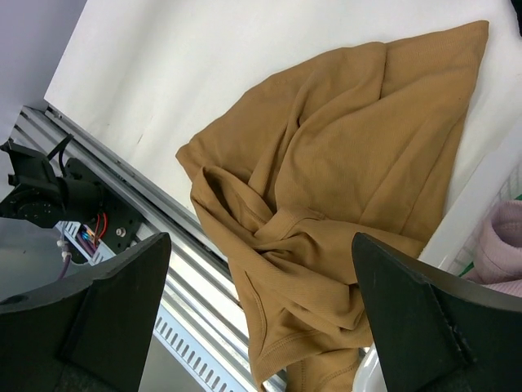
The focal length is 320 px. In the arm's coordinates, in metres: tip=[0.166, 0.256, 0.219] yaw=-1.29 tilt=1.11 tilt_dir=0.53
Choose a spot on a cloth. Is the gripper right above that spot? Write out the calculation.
Cloth: at (497, 261)
Spot straight below the gripper: (342, 248)
Error right in the picture ~ 0.109 m
Error up in the picture ~ -0.012 m
Picture right, in the arm's axes = (cos(yaw), sin(yaw)) = (cos(-1.29), sin(-1.29)) = (0.277, -0.961)
Picture up, in the arm's axes = (-sin(yaw), cos(yaw)) = (0.961, 0.277)
Move = error right * picture right + error up * picture up = 0.109 * (0.277, -0.961) + (-0.012) * (0.961, 0.277) = (0.019, -0.108) m
New position = tip + move = (0.166, 0.256) + (0.019, -0.108) = (0.185, 0.148) m
Length of the move = sqrt(0.019**2 + (-0.108)**2) = 0.110 m
Lined up (within 0.02 m)? 0.110 >= 0.02, so no
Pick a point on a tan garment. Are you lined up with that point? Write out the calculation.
Tan garment: at (338, 149)
Spot straight below the gripper: (342, 248)
Error right in the picture ~ -0.005 m
Error up in the picture ~ 0.102 m
Picture right, in the arm's axes = (cos(yaw), sin(yaw)) = (cos(-1.29), sin(-1.29)) = (0.277, -0.961)
Picture up, in the arm's axes = (-sin(yaw), cos(yaw)) = (0.961, 0.277)
Move = error right * picture right + error up * picture up = -0.005 * (0.277, -0.961) + 0.102 * (0.961, 0.277) = (0.097, 0.033) m
New position = tip + move = (0.166, 0.256) + (0.097, 0.033) = (0.263, 0.289) m
Length of the move = sqrt(0.097**2 + 0.033**2) = 0.102 m
Lined up (within 0.02 m)? 0.102 >= 0.02, so no
